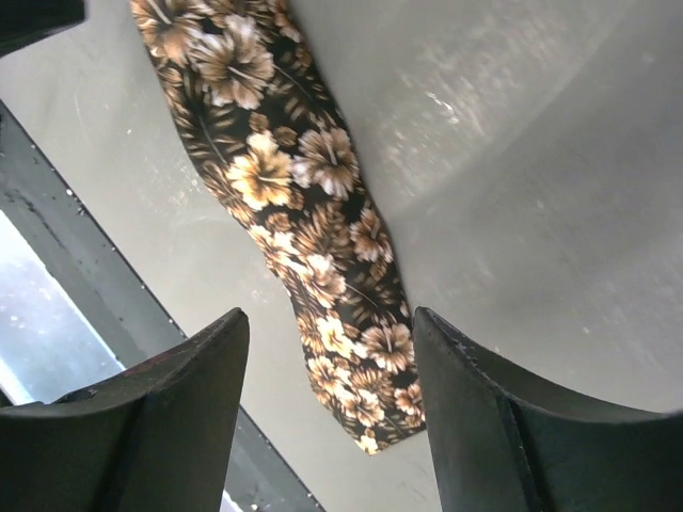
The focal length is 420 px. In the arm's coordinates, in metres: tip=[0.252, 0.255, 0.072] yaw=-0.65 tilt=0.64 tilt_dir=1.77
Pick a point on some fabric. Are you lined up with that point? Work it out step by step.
Fabric: pixel (264, 132)
Spot straight below the gripper: (384, 263)
Error right in the picture ~ -0.040 m
Error up in the picture ~ 0.056 m
Picture right, in the arm's axes = (cos(yaw), sin(yaw)) = (cos(-0.65), sin(-0.65)) = (0.796, -0.605)
Picture up, in the arm's axes = (-sin(yaw), cos(yaw)) = (0.605, 0.796)
Move = error right * picture right + error up * picture up = -0.040 * (0.796, -0.605) + 0.056 * (0.605, 0.796) = (0.002, 0.069) m
Target = tip + move = (0.252, 0.255) + (0.002, 0.069) = (0.254, 0.324) m
Distance to move = sqrt(0.002**2 + 0.069**2) = 0.069 m
Lined up (within 0.02 m)? 0.069 >= 0.02, so no
